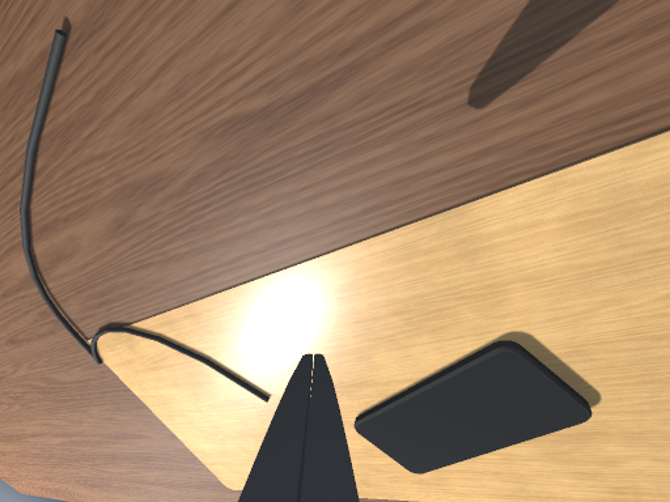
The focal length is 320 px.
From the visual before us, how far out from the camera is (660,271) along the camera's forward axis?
0.462 ft

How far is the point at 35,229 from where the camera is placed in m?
0.260

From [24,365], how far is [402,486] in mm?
475

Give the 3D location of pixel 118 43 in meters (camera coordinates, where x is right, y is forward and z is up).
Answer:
(-0.110, 0.163, 0.106)

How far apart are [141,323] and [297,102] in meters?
0.238

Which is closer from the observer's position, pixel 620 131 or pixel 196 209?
pixel 620 131

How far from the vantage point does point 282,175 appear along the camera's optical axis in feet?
0.567

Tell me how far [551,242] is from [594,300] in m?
0.039

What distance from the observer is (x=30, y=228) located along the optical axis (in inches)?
10.27

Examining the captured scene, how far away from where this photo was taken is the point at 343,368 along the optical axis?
23.2cm

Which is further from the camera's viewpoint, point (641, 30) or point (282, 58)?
point (282, 58)

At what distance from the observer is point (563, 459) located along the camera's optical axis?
0.213m

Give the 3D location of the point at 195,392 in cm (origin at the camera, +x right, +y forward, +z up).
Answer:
(-13.6, 31.1, -13.8)

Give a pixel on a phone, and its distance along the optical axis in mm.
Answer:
(473, 409), 203 mm

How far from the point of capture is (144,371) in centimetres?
32.0

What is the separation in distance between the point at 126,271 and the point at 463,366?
0.835 ft

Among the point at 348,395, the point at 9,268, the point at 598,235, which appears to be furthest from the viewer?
the point at 9,268

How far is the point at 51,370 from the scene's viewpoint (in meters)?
0.389
